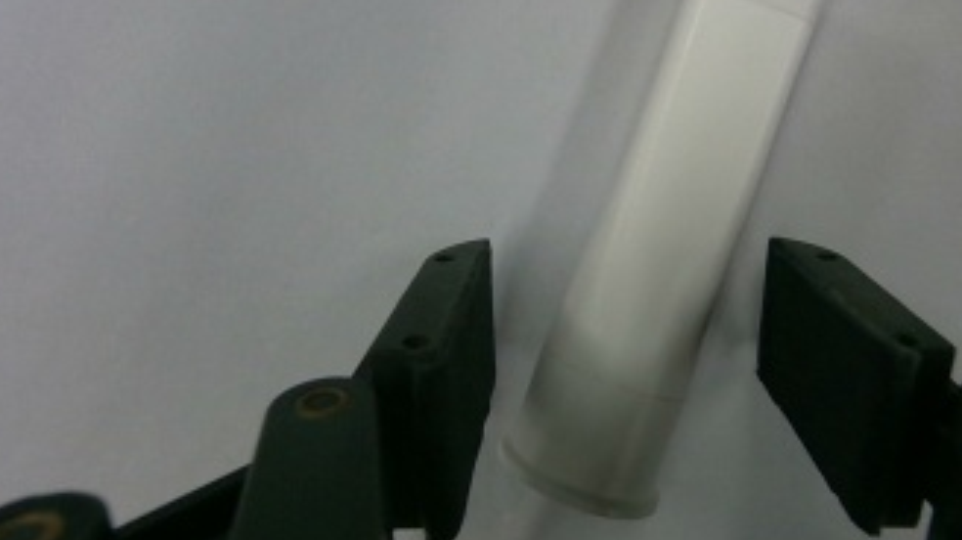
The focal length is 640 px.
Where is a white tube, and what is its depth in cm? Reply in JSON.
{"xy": [588, 435], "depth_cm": 9.2}
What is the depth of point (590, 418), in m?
0.091
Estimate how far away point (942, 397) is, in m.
0.068
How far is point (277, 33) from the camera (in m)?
0.112
